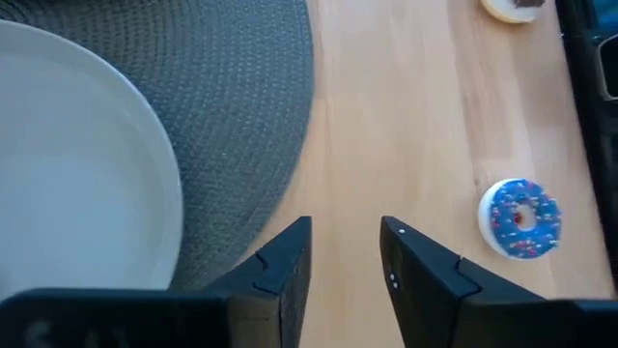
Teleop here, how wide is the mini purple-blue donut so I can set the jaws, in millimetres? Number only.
49
